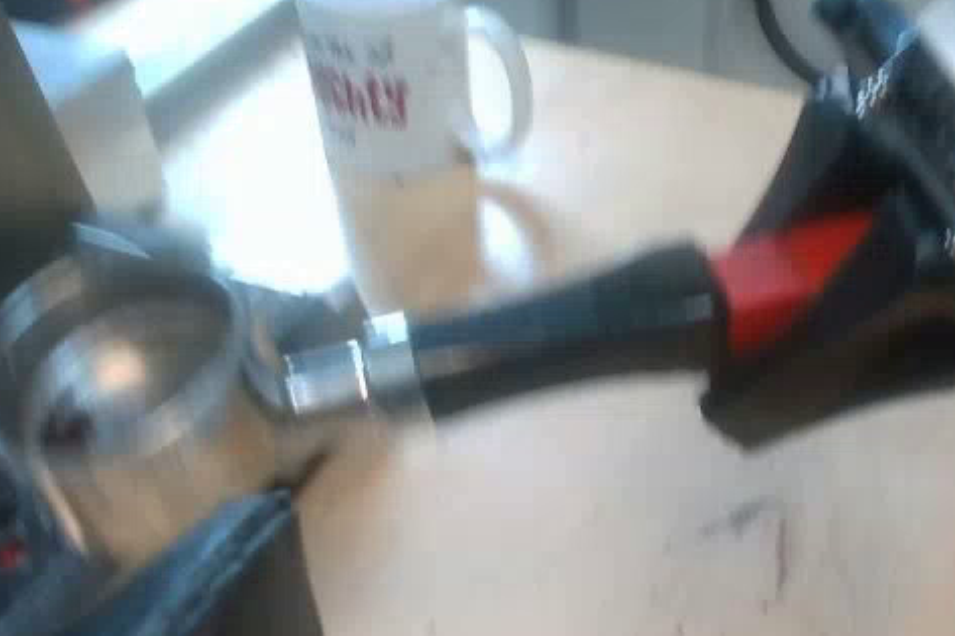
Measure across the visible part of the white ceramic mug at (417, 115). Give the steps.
Physical size ≈ 11.2 cm
Edge pixels: (321, 134), (529, 94)
Apparent size = √((529 - 321)² + (134 - 94)²) = 212 px
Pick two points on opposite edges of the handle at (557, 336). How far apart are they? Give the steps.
Physical size ≈ 7.0 cm
Edge pixels: (416, 368), (721, 300)
Apparent size = √((721 - 416)² + (368 - 300)²) = 312 px
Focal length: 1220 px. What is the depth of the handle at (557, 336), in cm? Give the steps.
Distance = focal length · physical size / apparent size = 1220 · 7.0 / 312 = 27.4 cm
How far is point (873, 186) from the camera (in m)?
0.281
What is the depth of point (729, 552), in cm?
44.9
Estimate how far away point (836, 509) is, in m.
0.465
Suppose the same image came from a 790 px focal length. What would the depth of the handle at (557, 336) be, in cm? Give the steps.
Distance = focal length · physical size / apparent size = 790 · 7.0 / 312 = 17.7 cm
